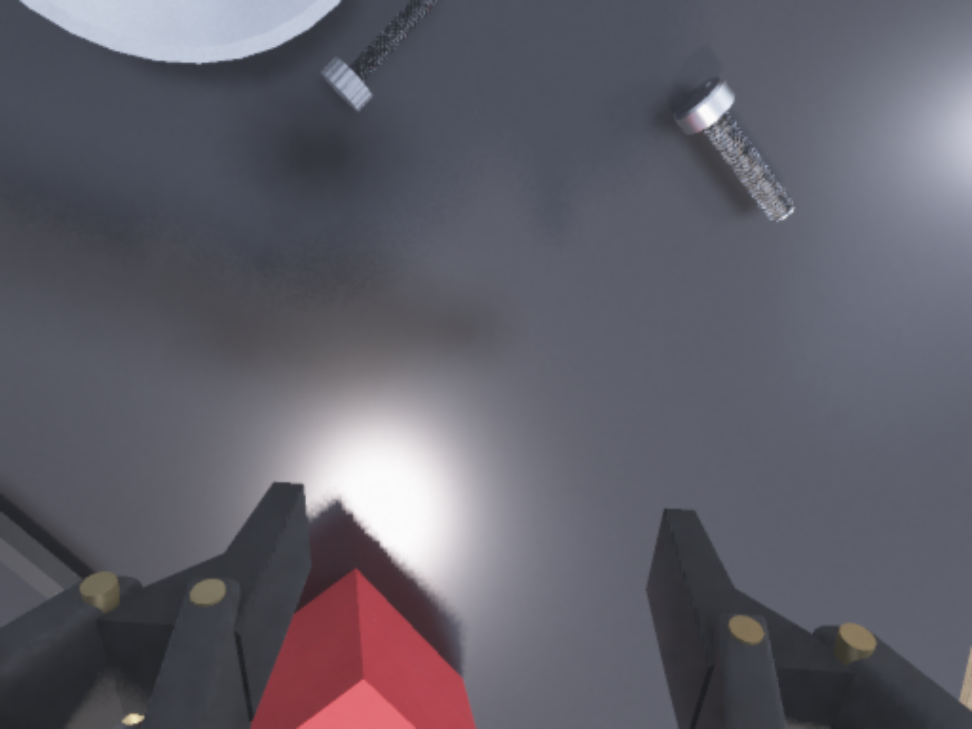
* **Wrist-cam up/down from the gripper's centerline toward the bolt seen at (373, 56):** up
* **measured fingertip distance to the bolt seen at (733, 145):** 5.0 in
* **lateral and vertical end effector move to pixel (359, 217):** 1.4 in left; 1.5 in up
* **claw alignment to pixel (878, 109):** 4.4 in right; 2.3 in up
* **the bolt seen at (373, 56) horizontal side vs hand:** left
